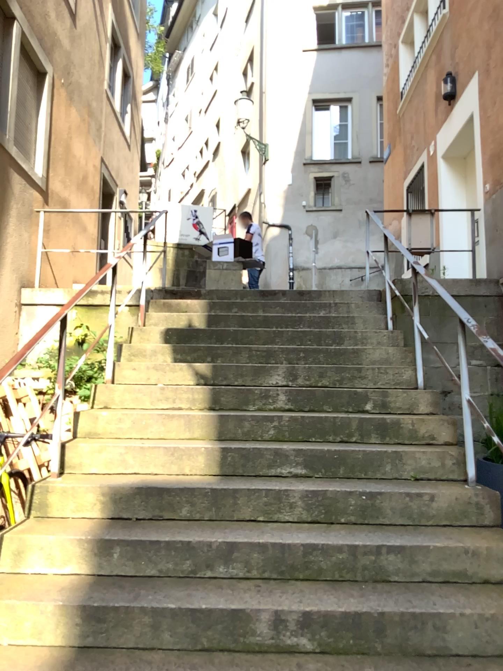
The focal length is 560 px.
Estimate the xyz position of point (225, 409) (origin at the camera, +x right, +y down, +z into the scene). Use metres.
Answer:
(-0.18, 0.49, 3.61)

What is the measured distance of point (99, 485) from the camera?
9.61 ft

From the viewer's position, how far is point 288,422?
11.3 feet

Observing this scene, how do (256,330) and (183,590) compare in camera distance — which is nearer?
(183,590)

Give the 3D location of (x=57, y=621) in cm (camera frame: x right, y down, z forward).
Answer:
(-76, 112, 217)

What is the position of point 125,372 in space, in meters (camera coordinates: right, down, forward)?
(-0.95, 0.29, 4.15)

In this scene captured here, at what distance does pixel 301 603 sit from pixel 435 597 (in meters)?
0.56

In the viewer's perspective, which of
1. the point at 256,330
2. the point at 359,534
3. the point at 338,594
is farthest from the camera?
the point at 256,330

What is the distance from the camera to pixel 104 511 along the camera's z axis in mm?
2789

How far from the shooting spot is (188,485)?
295 cm

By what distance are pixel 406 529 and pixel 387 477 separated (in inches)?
15.2

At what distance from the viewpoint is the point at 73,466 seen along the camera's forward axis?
122 inches

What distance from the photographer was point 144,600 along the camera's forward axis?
2.21 m

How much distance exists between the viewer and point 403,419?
3.50 meters

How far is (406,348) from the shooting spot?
4543mm

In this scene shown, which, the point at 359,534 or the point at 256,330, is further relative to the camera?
the point at 256,330

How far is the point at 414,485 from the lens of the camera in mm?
2951

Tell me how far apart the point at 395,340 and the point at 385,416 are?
4.36 feet

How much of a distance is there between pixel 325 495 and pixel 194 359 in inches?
70.8

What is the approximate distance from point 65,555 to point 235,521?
2.62ft

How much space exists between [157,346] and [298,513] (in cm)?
223

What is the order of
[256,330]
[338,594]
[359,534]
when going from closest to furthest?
[338,594]
[359,534]
[256,330]

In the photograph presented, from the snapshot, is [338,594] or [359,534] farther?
[359,534]
